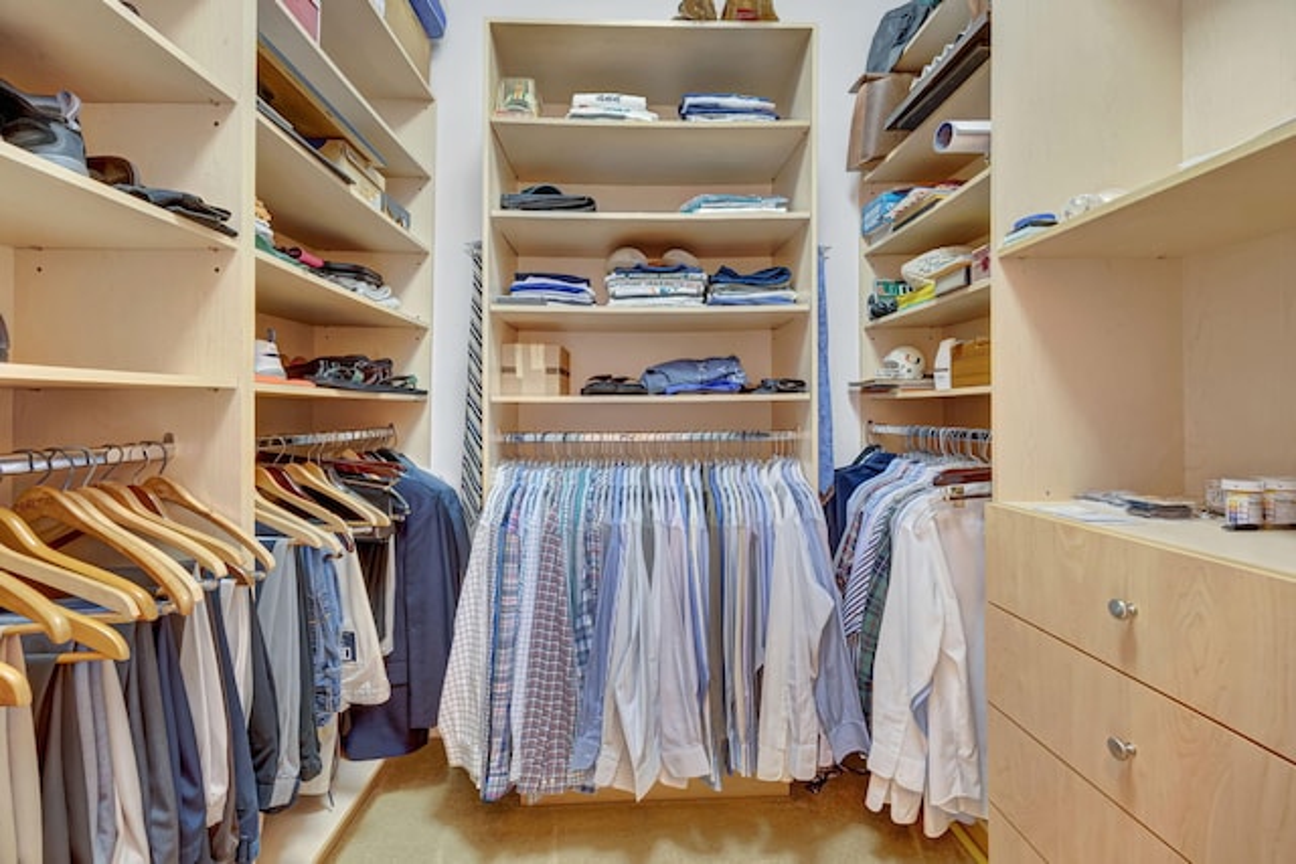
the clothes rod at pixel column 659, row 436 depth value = 1.85 m
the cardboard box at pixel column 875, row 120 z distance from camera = 1.86 m
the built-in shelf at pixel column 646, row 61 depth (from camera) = 1.87 m
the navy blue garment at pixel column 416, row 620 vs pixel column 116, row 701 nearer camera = pixel column 116, row 701
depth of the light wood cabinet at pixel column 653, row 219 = 1.81 m
